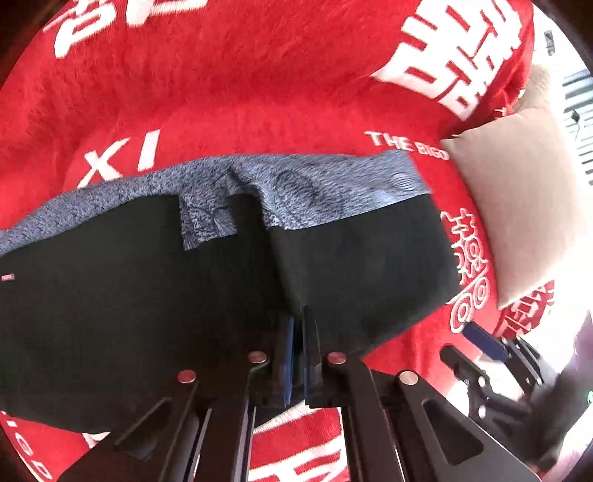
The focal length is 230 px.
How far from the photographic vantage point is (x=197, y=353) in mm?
128

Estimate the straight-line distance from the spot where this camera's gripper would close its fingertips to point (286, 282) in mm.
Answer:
24

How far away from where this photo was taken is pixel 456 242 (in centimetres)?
28.9

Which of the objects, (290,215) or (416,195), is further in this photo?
(416,195)

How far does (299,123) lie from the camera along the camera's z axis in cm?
23.1

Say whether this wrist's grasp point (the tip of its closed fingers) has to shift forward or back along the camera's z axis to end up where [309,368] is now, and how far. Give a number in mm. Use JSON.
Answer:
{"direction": "back", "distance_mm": 57}

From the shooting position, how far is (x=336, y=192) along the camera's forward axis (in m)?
0.173

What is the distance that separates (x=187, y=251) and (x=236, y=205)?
0.046 metres

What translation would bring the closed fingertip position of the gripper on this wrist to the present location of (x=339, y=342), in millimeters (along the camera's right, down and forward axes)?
(29, 28, 21)

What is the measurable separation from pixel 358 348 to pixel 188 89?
0.905ft

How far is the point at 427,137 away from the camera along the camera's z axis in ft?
1.137

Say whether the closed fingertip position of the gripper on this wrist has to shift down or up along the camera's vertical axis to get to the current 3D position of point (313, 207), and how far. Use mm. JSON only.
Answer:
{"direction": "up", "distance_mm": 68}

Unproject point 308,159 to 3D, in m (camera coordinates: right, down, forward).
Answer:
(0.008, -0.079, 0.185)

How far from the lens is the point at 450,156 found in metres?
0.371

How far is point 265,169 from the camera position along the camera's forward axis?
0.164 metres

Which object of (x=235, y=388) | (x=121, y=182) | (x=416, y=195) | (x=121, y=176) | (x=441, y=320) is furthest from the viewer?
(x=441, y=320)

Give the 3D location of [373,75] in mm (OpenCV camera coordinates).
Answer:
(94, -222, 213)

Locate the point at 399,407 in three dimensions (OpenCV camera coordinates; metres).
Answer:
(0.031, 0.048, 0.055)

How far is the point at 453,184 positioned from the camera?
0.341 meters

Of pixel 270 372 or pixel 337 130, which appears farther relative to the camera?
pixel 337 130

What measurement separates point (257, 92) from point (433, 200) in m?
0.223

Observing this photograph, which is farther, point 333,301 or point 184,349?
point 333,301

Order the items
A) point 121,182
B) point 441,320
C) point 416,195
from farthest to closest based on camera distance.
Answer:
point 441,320 → point 416,195 → point 121,182

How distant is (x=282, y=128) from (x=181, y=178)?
131mm

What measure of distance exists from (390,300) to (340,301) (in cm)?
4.5

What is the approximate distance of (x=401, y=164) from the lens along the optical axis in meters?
0.208

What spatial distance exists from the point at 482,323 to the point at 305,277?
0.362 m
